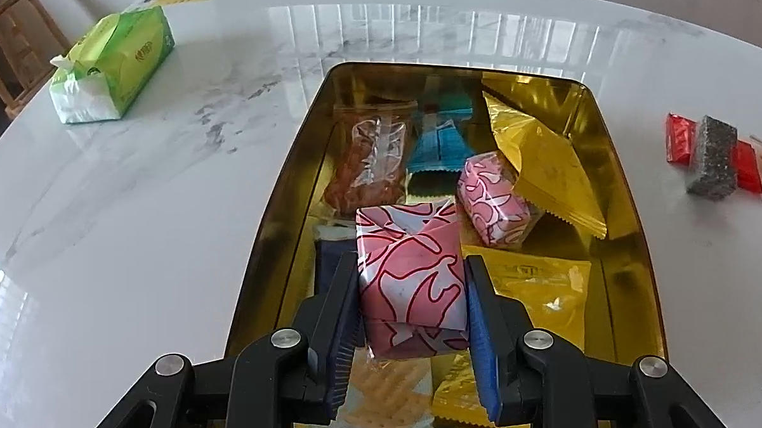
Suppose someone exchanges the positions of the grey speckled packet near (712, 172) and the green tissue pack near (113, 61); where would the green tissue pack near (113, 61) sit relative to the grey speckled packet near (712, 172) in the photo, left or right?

right

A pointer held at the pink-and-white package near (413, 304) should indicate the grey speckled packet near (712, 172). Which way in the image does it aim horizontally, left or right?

right

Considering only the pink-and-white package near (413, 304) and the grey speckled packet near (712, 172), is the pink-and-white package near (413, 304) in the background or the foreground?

the foreground

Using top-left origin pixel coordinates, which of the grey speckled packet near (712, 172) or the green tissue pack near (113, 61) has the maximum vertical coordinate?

the grey speckled packet

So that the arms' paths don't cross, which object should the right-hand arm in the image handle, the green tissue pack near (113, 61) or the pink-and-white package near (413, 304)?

the pink-and-white package

